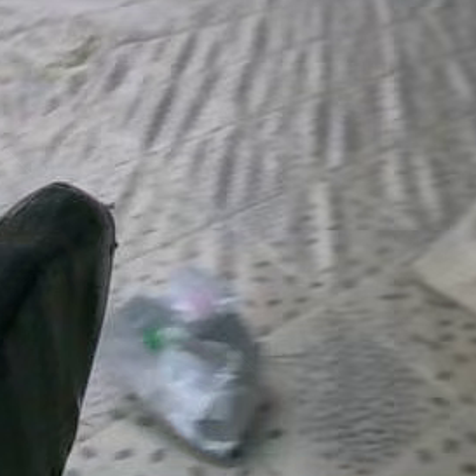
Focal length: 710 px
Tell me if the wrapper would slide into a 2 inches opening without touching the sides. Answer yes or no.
no
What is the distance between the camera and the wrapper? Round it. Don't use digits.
thirteen inches
